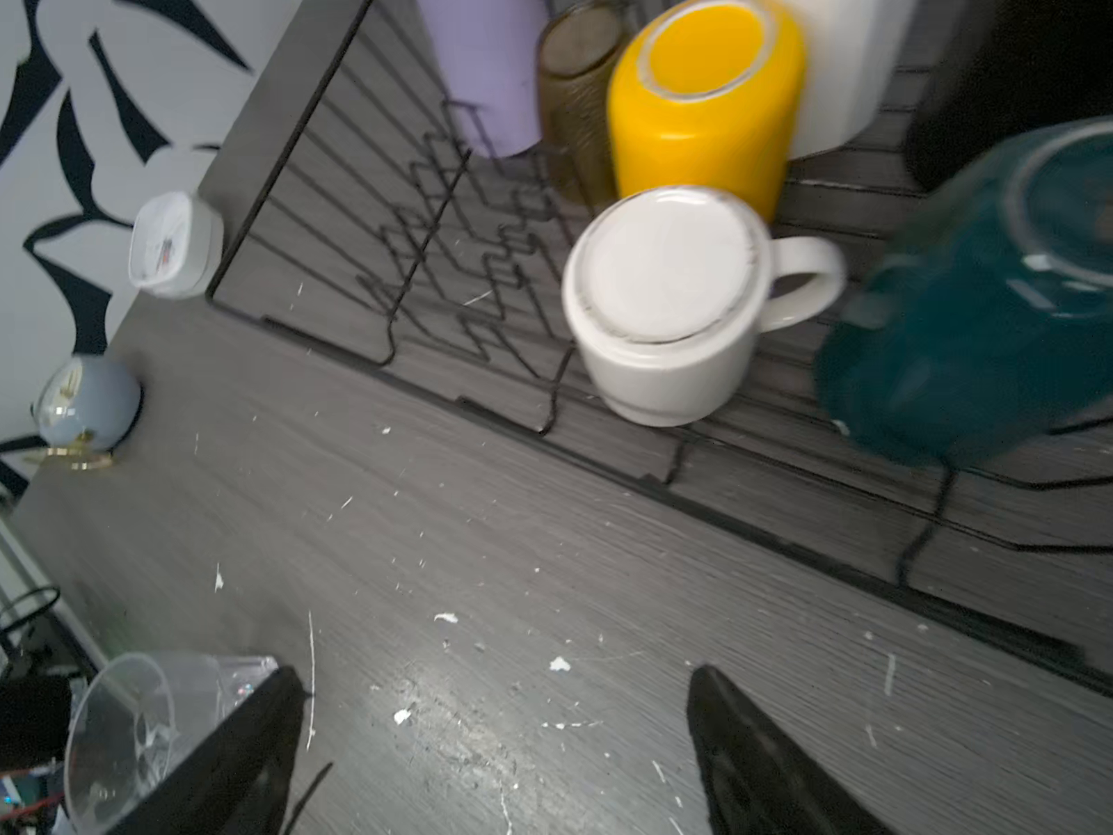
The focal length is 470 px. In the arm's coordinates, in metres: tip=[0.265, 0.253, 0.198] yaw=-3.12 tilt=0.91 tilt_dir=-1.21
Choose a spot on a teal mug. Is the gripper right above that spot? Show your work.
Teal mug: pixel (987, 303)
Going straight down, the gripper lands at: (628, 640)
Error right in the picture ≈ 0.127 m
Error up in the picture ≈ 0.089 m
Picture right, in the arm's axes = (cos(yaw), sin(yaw)) = (cos(-3.12), sin(-3.12)) = (-1.000, -0.022)
Picture up, in the arm's axes = (-sin(yaw), cos(yaw)) = (0.022, -1.000)
Move = error right * picture right + error up * picture up = 0.127 * (-1.000, -0.022) + 0.089 * (0.022, -1.000) = (-0.125, -0.092) m
Target = tip + move = (0.265, 0.253) + (-0.125, -0.092) = (0.140, 0.161) m
Length of the move = sqrt((-0.125)^2 + (-0.092)^2) = 0.155 m
Lined up (within 0.02 m)? 0.155 >= 0.02, so no
